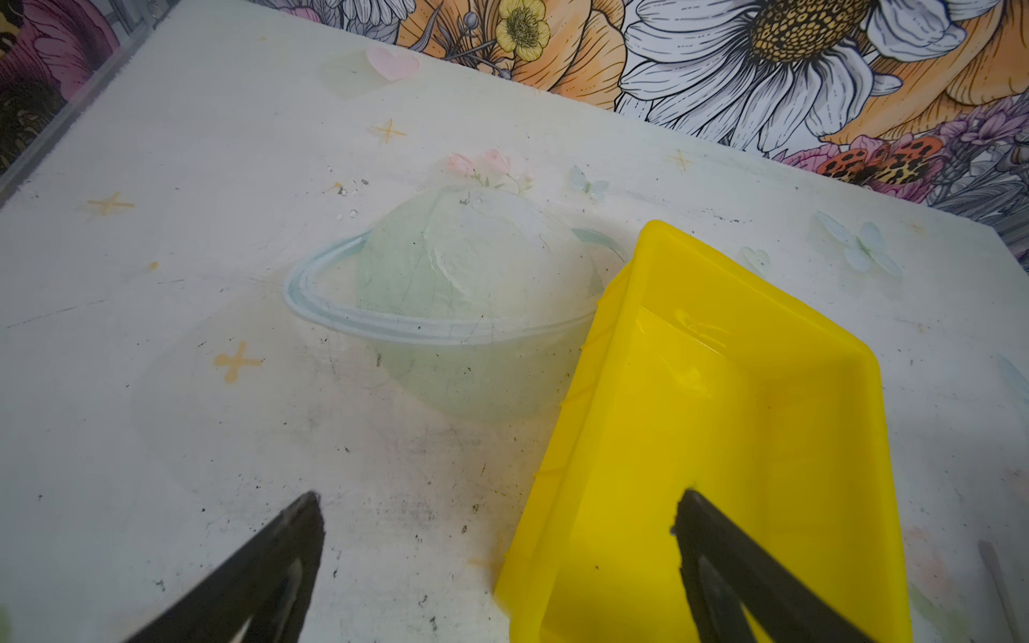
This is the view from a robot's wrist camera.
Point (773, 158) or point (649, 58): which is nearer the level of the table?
Point (773, 158)
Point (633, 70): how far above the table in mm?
Approx. 44 mm
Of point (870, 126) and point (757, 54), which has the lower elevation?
Point (870, 126)
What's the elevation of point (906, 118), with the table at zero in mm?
Approx. 83 mm
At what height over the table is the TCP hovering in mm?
Approx. 132 mm
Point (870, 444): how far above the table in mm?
Approx. 66 mm
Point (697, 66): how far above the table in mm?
Approx. 66 mm
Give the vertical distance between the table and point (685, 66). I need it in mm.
Approx. 63 mm
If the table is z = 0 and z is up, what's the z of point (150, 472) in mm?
Approx. 0 mm
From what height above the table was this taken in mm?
Approx. 236 mm
